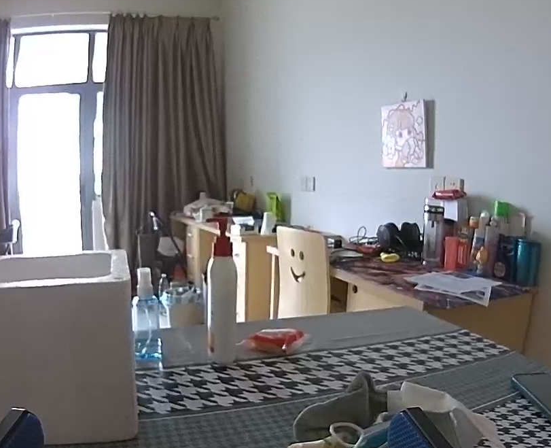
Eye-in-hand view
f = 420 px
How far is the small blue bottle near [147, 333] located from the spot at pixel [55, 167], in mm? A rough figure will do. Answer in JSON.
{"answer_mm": 3618}
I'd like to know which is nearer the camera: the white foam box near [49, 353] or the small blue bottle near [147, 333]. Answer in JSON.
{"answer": "white foam box"}
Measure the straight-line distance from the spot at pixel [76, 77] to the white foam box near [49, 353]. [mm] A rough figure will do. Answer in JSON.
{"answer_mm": 4020}
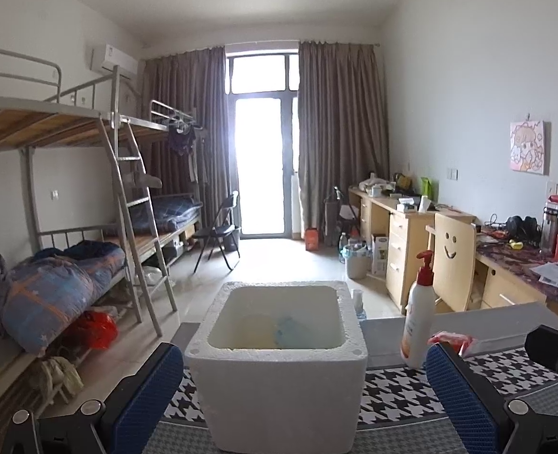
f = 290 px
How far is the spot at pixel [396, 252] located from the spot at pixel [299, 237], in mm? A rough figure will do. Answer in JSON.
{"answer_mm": 2086}
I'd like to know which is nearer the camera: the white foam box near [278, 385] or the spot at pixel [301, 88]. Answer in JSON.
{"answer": "white foam box near [278, 385]"}
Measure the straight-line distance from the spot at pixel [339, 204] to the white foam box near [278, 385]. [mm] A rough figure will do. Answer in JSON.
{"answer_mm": 3146}
